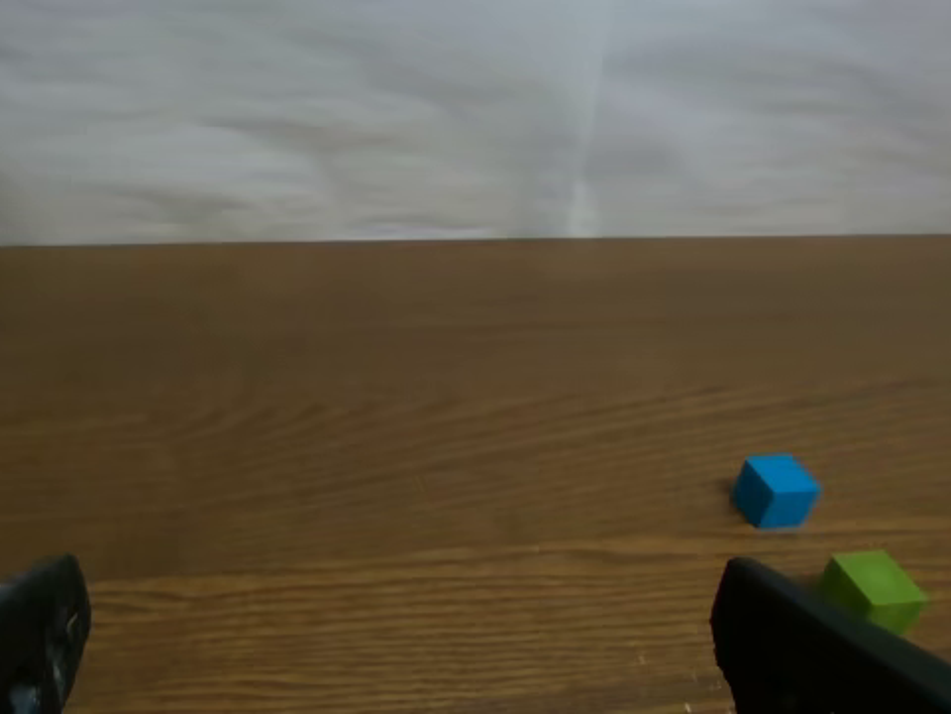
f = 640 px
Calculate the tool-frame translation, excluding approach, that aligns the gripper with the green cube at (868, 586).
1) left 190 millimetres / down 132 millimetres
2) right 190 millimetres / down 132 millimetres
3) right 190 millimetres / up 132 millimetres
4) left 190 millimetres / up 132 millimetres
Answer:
2
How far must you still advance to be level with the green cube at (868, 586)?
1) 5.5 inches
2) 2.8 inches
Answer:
1
